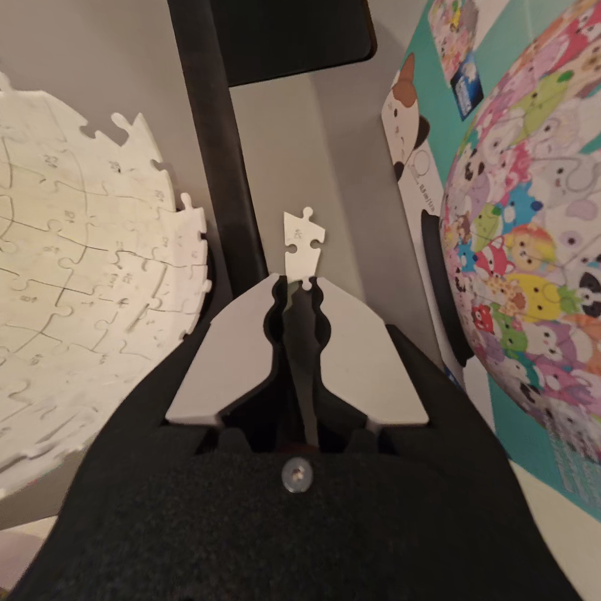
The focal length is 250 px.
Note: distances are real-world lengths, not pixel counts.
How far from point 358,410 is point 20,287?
0.161 meters

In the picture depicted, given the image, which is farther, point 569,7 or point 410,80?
point 410,80

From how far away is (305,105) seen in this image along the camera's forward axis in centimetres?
15.3

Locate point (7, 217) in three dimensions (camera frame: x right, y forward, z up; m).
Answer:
(-0.134, 0.115, 0.038)

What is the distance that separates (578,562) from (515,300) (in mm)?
178

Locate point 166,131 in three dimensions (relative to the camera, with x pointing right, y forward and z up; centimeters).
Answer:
(-8.0, 14.9, 10.0)

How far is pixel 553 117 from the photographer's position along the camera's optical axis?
66 mm

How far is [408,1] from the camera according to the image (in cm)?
15.6

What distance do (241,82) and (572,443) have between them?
226 millimetres

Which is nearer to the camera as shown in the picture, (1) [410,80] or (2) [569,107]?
(2) [569,107]

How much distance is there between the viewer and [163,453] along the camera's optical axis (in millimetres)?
56

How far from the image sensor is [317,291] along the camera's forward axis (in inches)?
4.71

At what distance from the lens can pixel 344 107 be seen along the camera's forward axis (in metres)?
0.153

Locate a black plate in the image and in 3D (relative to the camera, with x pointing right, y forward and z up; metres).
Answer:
(292,32), at (-0.005, 0.154, 0.163)

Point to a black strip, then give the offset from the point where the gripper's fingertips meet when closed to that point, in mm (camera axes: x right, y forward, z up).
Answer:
(221, 130), offset (-47, 8, 91)

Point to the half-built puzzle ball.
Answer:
(81, 260)

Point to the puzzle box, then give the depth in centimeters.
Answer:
[517,261], 8.5 centimeters

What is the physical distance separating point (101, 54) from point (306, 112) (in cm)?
12.6

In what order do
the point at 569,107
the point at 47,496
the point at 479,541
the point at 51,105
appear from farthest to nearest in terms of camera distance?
1. the point at 47,496
2. the point at 51,105
3. the point at 569,107
4. the point at 479,541

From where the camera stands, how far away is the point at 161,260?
0.443 feet

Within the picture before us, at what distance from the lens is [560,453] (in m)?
0.085
